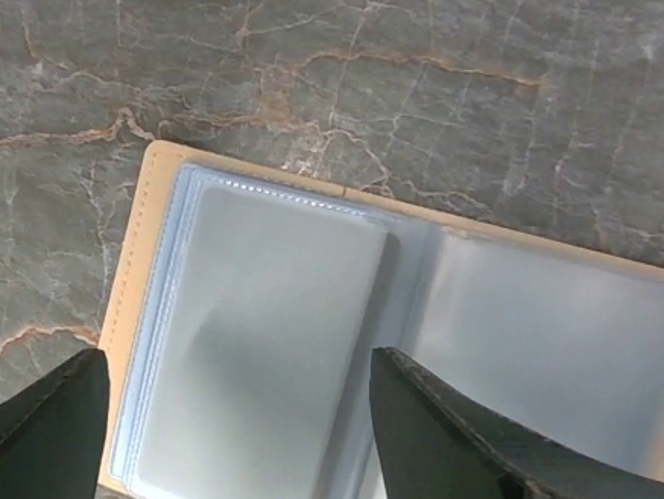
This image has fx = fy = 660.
Estimate the true distance between point (160, 333) and point (101, 420). (in cm) Leave out the unit.
5.0
I'd like to know how much farther point (160, 333) is than point (383, 375) from where the camera is. (in cm) Leave out the unit.
4.3
Can you tell how far point (44, 478) is from the camera in cm? Leave out the unit.
9.4
